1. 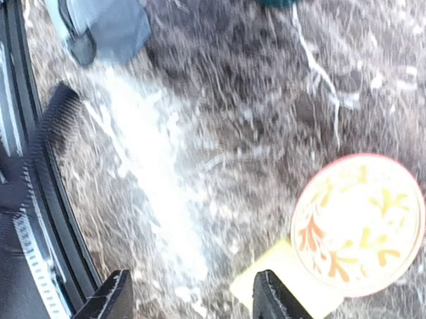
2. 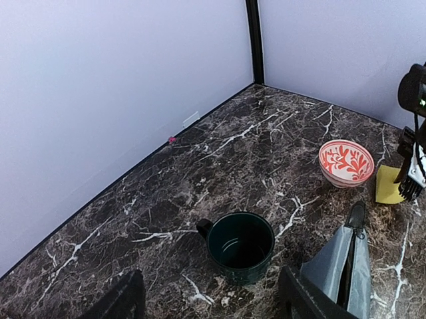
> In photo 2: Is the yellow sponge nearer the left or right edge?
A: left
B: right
B
